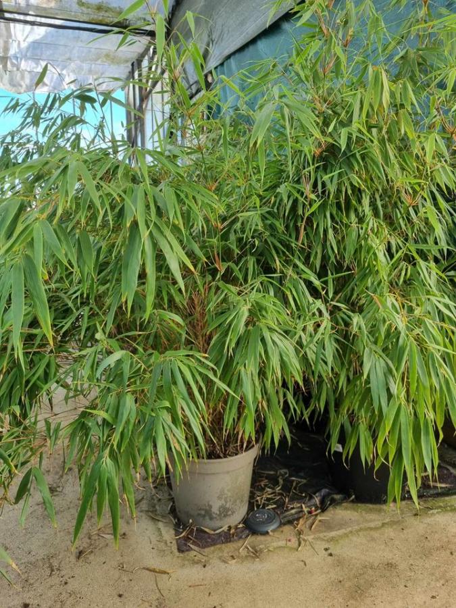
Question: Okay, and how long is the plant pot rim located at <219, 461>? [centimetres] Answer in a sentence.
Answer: A ruler laid along the plant pot rim located at <219, 461> would read about 28 cm.

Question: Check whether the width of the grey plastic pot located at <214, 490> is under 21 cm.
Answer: Nope.

